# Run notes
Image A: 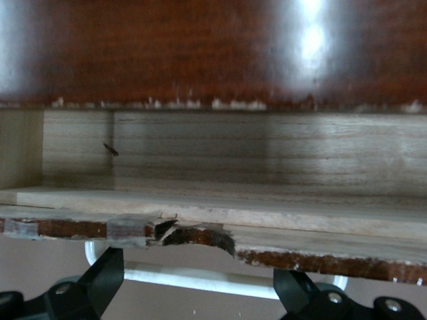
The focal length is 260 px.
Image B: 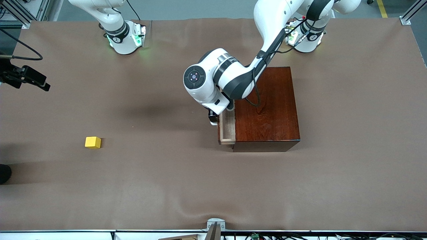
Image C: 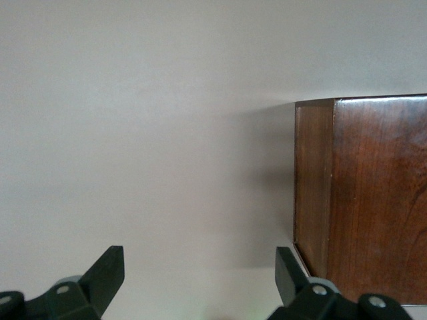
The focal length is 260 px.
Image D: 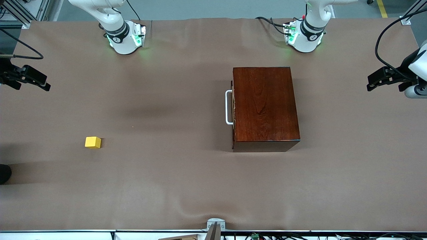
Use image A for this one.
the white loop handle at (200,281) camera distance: 7.1 in
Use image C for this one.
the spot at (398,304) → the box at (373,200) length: 13.5 in
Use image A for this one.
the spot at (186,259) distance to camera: 12.5 in
